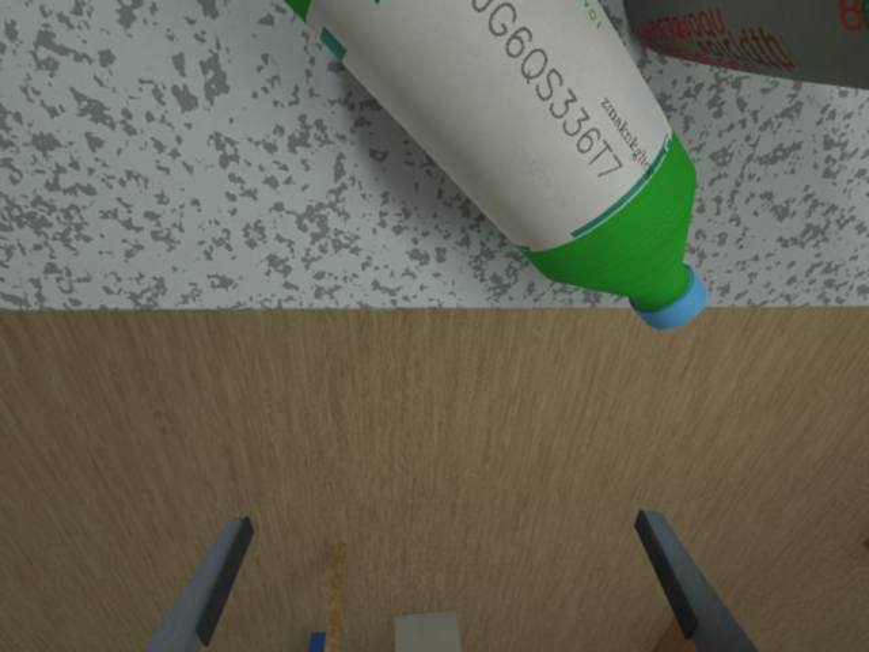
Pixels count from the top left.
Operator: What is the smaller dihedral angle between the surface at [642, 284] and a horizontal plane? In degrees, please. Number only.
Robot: 36
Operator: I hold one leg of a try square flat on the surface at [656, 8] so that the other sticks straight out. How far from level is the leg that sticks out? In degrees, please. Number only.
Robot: 7
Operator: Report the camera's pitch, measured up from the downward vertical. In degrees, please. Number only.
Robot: 31
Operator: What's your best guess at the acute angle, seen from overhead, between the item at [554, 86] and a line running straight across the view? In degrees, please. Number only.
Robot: 45
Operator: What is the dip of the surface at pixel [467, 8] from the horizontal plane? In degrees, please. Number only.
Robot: 5
